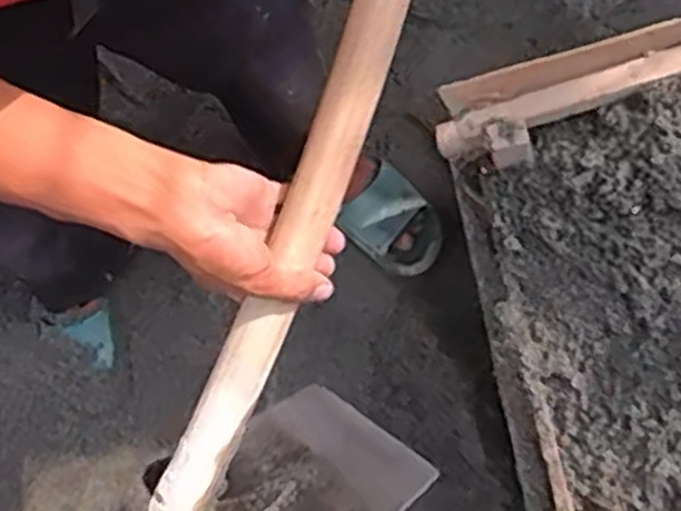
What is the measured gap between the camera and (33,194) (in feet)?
1.535

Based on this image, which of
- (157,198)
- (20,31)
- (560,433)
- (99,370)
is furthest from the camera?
(99,370)

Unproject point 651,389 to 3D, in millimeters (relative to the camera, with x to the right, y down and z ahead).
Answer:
(301, 127, 834)

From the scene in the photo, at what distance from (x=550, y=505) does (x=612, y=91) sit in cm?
42.2

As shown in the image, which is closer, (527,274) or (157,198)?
(157,198)

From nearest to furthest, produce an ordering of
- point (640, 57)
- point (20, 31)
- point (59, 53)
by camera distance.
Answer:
point (20, 31), point (59, 53), point (640, 57)

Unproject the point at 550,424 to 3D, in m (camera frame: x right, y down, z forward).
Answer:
(0.218, 0.174, 0.895)

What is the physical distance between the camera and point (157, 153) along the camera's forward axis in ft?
1.669

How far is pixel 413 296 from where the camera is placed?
126.3 cm

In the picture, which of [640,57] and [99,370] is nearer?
[640,57]

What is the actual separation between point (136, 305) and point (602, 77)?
2.493 feet

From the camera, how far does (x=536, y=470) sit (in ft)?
2.952

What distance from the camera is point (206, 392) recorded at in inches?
23.62

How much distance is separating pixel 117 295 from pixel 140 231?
0.766m

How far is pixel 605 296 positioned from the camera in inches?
33.86

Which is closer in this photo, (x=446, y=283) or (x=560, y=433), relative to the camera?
(x=560, y=433)

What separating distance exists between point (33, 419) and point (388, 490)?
2.233 ft

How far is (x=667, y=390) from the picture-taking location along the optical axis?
2.700 ft

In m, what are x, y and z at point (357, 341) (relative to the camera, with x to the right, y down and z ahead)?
(0.025, 0.125, 1.256)

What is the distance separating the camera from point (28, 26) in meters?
0.562

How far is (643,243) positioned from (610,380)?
14.8 centimetres

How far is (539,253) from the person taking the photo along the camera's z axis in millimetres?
890

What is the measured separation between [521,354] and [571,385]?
0.059 m
